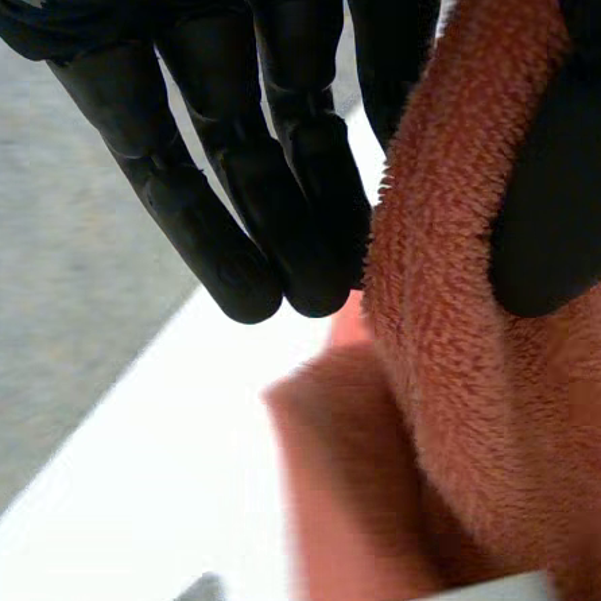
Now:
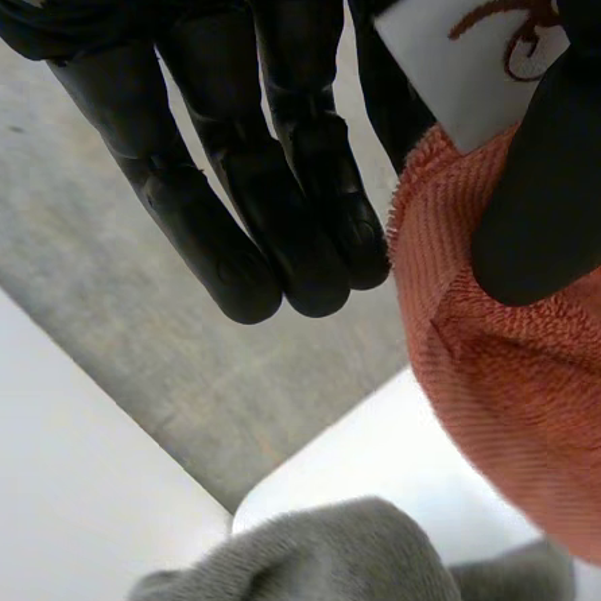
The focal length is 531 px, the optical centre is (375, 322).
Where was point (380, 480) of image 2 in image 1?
[81, 538]
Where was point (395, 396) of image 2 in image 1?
[105, 422]
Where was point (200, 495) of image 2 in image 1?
out of view
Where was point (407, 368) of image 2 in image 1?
[120, 383]
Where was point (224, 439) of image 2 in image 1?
out of view
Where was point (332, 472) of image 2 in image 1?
[28, 544]
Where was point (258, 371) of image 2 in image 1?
out of view
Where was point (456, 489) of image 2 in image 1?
[162, 525]
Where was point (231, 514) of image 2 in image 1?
out of view
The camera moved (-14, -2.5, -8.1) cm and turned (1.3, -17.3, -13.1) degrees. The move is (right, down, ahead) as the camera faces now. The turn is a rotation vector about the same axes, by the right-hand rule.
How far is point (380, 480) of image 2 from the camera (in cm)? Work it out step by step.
Same point in image 1: (81, 538)
Lens distortion: small
With the camera's turn undone = (81, 538) rotated by (-1.3, 17.3, 13.1) degrees = (226, 478)
Shift in x = 226 − 380 = -154 px
Pixels from centre = 226 − 375 = -149 px
Depth = (focal length × move right − pixels from centre × move ahead) / shift = (531 × (-14) − (-149) × (-8.1)) / (-154) = (-7434 − 1206.9) / (-154) = -8640.9 / (-154) = 56.1 cm
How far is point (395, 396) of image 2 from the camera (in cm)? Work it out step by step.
Same point in image 1: (105, 422)
Lens distortion: small
With the camera's turn undone = (105, 422) rotated by (-1.3, 17.3, 13.1) degrees = (268, 383)
Shift in x = 268 − 395 = -127 px
Pixels from centre = 268 − 375 = -107 px
Depth = (focal length × move right − pixels from centre × move ahead) / shift = (531 × (-14) − (-107) × (-8.1)) / (-127) = (-7434 − 866.7) / (-127) = -8300.7 / (-127) = 65.4 cm
